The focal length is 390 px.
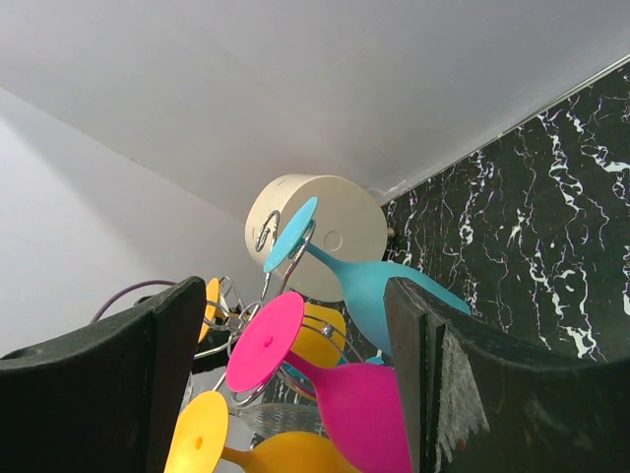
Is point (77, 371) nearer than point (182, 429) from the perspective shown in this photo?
Yes

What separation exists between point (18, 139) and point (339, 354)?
0.835m

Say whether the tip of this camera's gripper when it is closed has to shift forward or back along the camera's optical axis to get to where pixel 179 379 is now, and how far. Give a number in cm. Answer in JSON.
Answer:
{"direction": "back", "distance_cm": 3.2}

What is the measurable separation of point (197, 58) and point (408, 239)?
1.724 ft

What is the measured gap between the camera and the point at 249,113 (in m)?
0.799

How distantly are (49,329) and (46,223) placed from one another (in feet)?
0.732

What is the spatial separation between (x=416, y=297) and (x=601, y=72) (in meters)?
0.652

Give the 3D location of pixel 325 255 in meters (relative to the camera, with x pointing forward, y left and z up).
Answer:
(0.317, -0.008, -0.013)

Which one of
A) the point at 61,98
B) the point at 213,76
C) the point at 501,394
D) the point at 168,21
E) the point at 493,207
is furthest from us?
the point at 61,98

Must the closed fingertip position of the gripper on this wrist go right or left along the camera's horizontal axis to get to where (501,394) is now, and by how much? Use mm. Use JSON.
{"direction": "right", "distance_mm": 38}

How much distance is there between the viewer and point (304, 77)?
70.8cm

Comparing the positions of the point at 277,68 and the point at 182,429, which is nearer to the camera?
the point at 182,429

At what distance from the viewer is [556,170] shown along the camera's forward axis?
0.549 m

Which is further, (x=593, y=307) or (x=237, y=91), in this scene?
(x=237, y=91)

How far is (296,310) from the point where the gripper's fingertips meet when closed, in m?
0.106

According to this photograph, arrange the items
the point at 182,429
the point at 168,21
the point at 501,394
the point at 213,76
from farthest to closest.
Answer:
the point at 213,76 → the point at 168,21 → the point at 182,429 → the point at 501,394

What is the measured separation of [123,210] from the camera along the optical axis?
90.9 centimetres

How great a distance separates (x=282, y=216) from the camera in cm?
66.3

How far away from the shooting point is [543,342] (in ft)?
1.474

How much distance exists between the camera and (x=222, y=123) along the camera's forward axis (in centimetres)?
83.3

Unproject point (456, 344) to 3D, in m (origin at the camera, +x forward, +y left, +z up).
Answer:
(0.082, -0.030, -0.022)

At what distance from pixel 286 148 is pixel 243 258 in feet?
1.141

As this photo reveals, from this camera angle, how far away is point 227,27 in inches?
25.95

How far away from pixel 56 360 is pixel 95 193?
3.111 feet

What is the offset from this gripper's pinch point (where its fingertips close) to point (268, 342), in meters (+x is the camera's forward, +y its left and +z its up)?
(0.105, 0.023, -0.050)

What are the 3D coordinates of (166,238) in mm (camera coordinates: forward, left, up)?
(948, 365, 3)

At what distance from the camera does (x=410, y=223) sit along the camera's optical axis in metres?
0.769
